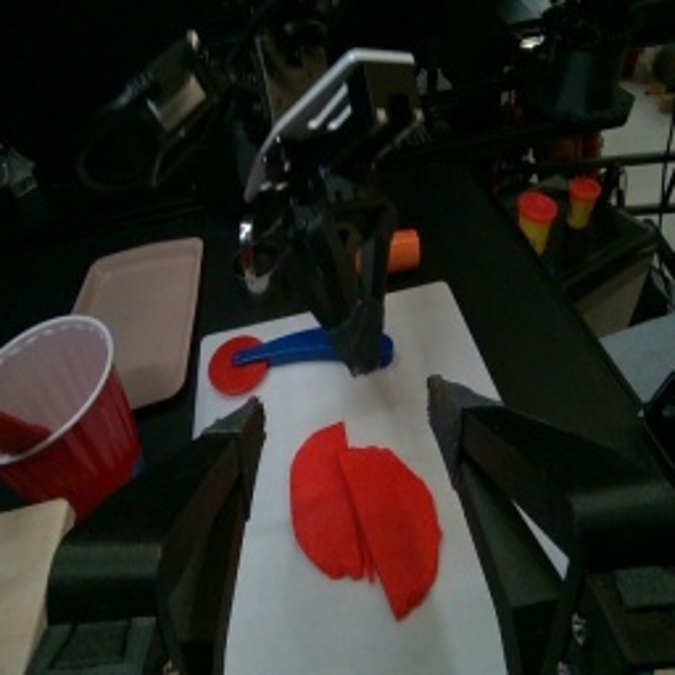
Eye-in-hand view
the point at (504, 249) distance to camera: 0.499 metres
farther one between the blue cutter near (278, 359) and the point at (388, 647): The blue cutter near (278, 359)
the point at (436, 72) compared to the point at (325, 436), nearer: The point at (325, 436)
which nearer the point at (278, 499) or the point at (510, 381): The point at (278, 499)
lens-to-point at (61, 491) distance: 0.268 metres
